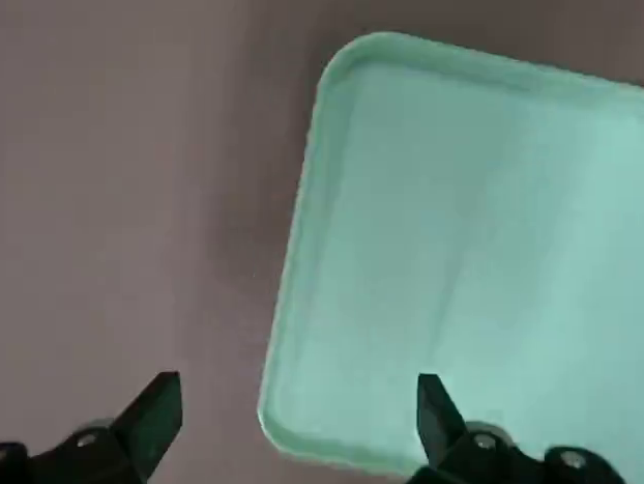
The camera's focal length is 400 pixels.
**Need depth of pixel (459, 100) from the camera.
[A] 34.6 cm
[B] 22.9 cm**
[B] 22.9 cm

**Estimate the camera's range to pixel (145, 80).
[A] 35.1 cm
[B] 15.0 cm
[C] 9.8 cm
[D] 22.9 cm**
[D] 22.9 cm

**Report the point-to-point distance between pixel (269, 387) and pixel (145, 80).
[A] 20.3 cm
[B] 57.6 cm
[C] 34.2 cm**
[A] 20.3 cm

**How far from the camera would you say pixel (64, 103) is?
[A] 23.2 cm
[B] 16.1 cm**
[A] 23.2 cm

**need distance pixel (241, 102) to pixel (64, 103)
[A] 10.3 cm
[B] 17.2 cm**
[A] 10.3 cm

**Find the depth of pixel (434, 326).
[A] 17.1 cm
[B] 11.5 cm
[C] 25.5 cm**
[C] 25.5 cm

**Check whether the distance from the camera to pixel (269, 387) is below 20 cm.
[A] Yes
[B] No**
[B] No

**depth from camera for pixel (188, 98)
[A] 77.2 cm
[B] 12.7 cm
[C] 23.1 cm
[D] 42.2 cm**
[C] 23.1 cm

